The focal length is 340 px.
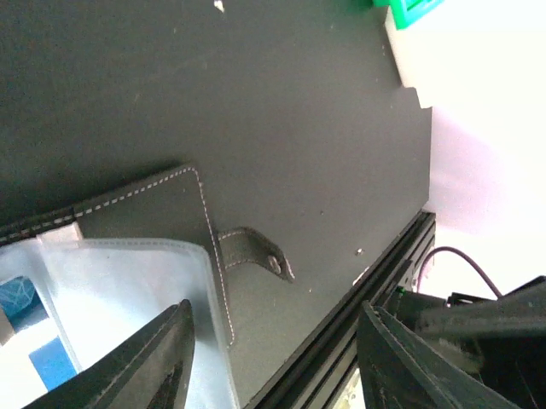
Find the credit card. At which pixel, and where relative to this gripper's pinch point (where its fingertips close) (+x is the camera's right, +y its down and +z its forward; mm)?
[51, 362], offset (-67, 13, 3)

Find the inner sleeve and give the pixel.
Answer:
[128,290]

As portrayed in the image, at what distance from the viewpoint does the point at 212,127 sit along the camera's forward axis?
0.530 feet

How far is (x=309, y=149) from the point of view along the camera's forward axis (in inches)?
9.37

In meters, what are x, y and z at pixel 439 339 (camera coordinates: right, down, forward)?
(0.060, 0.048, 0.119)

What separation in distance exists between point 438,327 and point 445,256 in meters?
0.64

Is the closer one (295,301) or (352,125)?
(295,301)

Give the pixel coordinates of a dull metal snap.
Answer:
(273, 264)

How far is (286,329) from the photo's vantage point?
0.775ft

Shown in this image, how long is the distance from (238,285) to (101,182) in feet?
0.32

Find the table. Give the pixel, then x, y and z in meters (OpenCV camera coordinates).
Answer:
(256, 102), at (-0.010, -0.058, 0.186)

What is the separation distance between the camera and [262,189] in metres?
0.20

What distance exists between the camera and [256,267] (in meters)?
0.20

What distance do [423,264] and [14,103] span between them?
0.61m

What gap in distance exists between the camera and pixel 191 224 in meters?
0.15

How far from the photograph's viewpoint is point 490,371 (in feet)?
0.50

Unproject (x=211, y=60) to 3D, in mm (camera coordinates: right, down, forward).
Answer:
(-30, -69, 157)

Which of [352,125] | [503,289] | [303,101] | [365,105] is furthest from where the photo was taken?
[503,289]

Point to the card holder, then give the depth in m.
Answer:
(153, 213), 0.137 m

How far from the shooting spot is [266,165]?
199 millimetres

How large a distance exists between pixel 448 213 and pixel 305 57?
55.0 cm

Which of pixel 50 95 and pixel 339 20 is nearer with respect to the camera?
pixel 50 95
